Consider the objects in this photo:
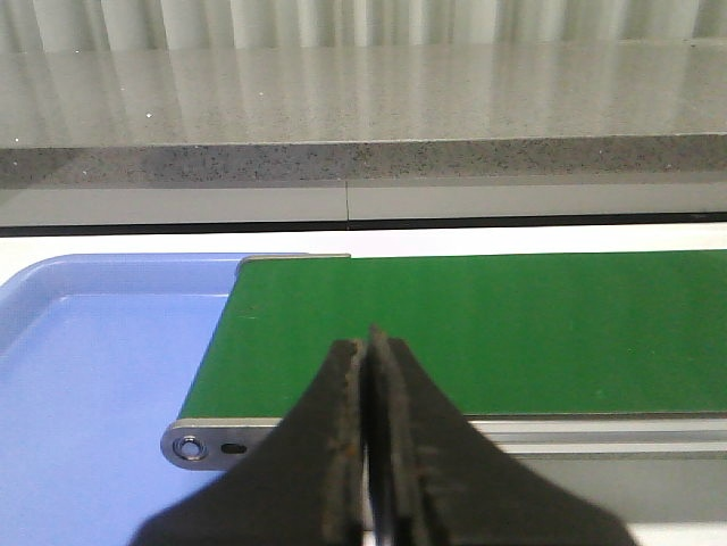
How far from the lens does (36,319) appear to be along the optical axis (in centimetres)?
44.0

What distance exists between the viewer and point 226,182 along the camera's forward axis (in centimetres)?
54.6

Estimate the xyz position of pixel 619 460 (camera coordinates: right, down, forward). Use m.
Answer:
(0.119, 0.099, 0.263)

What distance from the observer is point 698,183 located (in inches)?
21.32

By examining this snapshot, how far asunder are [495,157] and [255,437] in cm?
36.7

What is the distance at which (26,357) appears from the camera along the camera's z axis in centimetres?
39.9

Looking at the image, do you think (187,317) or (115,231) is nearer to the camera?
(187,317)

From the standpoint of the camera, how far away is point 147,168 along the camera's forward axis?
0.54 m

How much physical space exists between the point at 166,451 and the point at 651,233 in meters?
0.47

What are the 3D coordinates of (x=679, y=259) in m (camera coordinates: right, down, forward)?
(0.205, 0.008, 0.366)

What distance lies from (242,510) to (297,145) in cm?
48.2

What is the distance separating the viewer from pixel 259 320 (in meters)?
0.32

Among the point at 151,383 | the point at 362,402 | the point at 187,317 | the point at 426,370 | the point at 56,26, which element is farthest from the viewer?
the point at 56,26

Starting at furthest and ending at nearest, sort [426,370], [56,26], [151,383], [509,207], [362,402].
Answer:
[56,26] > [509,207] > [151,383] > [426,370] > [362,402]

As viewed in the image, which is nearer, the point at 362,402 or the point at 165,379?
the point at 362,402

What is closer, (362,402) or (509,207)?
(362,402)

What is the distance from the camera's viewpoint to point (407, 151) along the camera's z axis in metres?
0.53

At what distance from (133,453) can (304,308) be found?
126 mm

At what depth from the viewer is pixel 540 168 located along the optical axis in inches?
21.00

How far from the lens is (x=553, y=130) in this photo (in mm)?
534

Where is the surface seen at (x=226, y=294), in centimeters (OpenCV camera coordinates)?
(-11.4, 3.8, 46.1)

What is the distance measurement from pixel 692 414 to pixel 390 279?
0.580ft

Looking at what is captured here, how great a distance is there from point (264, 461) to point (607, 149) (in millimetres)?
522
